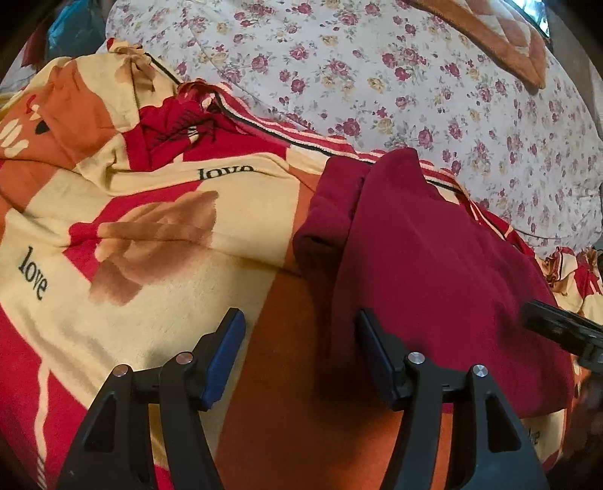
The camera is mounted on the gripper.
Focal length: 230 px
Prompt: Say the depth of the spot at (x=254, y=195).
[A] 19.2 cm
[B] 10.5 cm
[C] 35.3 cm
[D] 64.9 cm
Response: [A] 19.2 cm

Prompt: what is distance between the spot at (x=183, y=162) and the white floral sheet near (x=415, y=75)
[A] 60.2 cm
[B] 33.8 cm
Response: [B] 33.8 cm

Prompt: Identify whichever of the white floral sheet near (x=415, y=75) and the spot at (x=309, y=280) lies farther from the camera.
[A] the spot at (x=309, y=280)
[B] the white floral sheet near (x=415, y=75)
Response: [B] the white floral sheet near (x=415, y=75)

Prompt: So is the spot at (x=371, y=391) further from the camera than 20 cm, would you say?
[A] Yes
[B] No
Response: [B] No

Prompt: How far is the spot at (x=362, y=374) from where the picture was taken?
[A] 34.3 cm
[B] 23.3 cm
[C] 15.8 cm
[D] 10.7 cm
Response: [D] 10.7 cm

